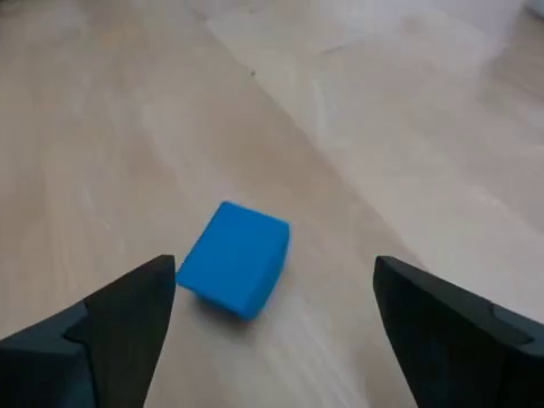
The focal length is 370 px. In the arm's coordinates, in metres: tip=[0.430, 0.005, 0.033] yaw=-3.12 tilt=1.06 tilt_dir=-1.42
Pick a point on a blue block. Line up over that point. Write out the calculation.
Blue block: at (231, 266)
Where the gripper would land: (290, 319)
Gap right in the picture ≈ -0.017 m
Gap up in the picture ≈ 0.012 m
Picture right, in the arm's axes = (cos(yaw), sin(yaw)) = (cos(-3.12), sin(-3.12)) = (-1.000, -0.022)
Picture up, in the arm's axes = (-sin(yaw), cos(yaw)) = (0.022, -1.000)
Move = gap right × picture right + gap up × picture up = -0.017 × (-1.000, -0.022) + 0.012 × (0.022, -1.000) = (0.017, -0.012) m
New position = tip + move = (0.430, 0.005) + (0.017, -0.012) = (0.447, -0.007) m
Length of the move = √(0.017² + (-0.012)²) = 0.021 m
Lined up to begin with (within 0.02 m)? 0.021 ≥ 0.02, so no
